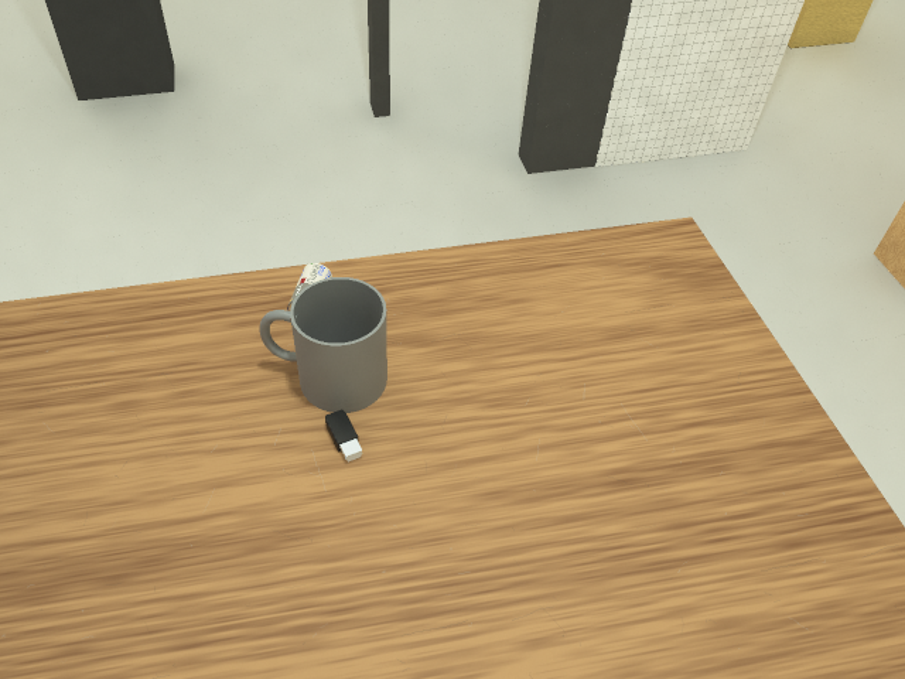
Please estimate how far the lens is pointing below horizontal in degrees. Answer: 48 deg
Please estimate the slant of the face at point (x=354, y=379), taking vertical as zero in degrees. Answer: 0 deg
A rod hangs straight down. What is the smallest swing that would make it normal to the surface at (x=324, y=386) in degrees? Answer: 90 deg
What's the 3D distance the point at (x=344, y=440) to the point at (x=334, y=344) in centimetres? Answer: 9 centimeters
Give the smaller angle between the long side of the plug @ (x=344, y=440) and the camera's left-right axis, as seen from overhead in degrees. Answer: 63 deg
